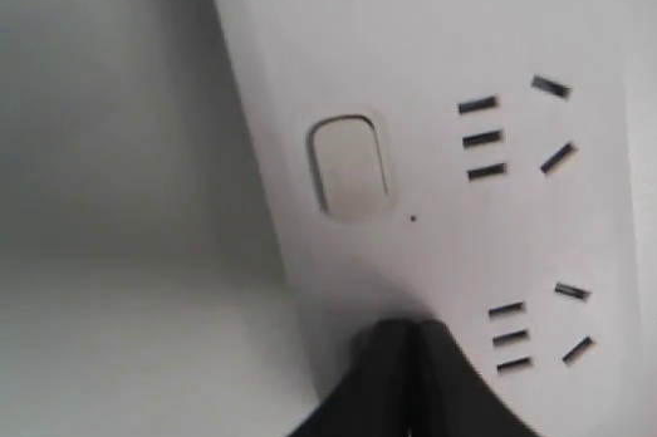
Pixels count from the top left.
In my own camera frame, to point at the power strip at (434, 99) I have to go up.
